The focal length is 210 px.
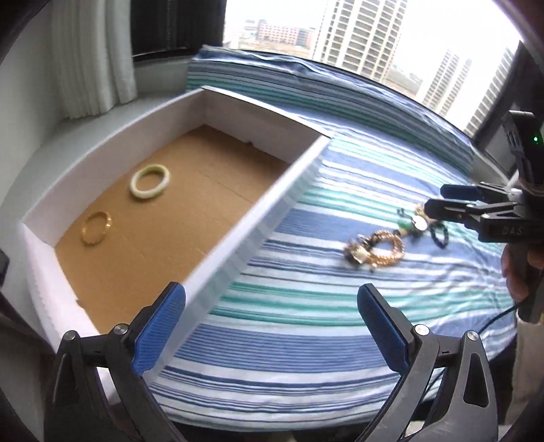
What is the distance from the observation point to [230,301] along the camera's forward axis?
0.254 m

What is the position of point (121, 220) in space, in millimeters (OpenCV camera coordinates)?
(-246, -2, 281)

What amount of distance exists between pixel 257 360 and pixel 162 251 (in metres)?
0.197

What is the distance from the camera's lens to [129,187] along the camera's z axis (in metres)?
0.317

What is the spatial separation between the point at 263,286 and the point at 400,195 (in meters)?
0.388

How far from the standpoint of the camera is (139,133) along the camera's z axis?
0.310 metres

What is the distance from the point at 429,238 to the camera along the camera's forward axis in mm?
379

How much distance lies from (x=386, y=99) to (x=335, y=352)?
2.365ft

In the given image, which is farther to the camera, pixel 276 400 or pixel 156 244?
pixel 156 244

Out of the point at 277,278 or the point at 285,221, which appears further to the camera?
the point at 285,221

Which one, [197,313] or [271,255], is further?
[271,255]

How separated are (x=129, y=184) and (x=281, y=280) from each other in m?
0.320

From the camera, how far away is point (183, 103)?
35.8 cm

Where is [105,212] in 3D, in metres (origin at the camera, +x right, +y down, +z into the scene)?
(-0.286, -0.017, 0.277)

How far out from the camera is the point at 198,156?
384 millimetres

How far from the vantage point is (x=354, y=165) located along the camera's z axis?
0.462 metres

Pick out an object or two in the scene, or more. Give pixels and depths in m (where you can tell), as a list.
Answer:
- white-walled box [262, 221]: 0.224 m
- gold bangle [96, 227]
- pale green jade bangle [150, 180]

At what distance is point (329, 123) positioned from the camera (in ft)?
1.824
